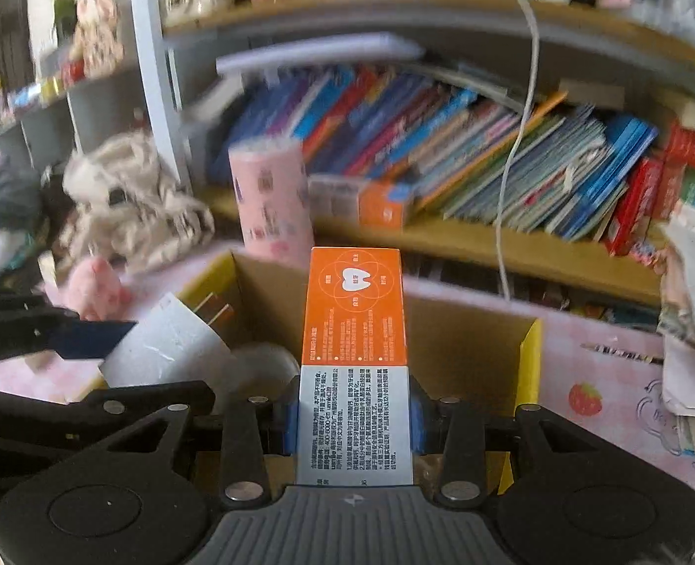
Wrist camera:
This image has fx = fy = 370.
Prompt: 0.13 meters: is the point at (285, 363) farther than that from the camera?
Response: yes

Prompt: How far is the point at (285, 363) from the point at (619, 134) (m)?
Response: 0.450 meters

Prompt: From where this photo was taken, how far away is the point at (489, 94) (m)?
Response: 0.358 meters

